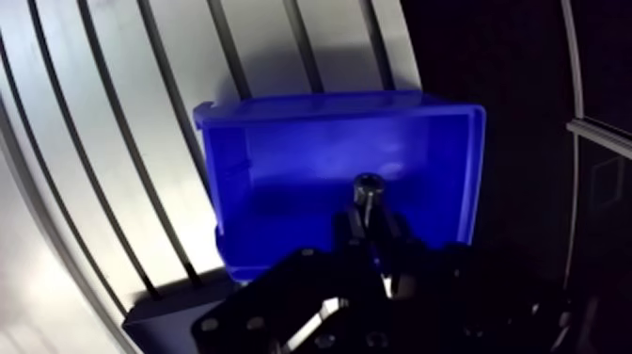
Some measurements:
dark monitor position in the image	not visible
distance pixel (599, 63) to pixel (554, 137) (cm)	40
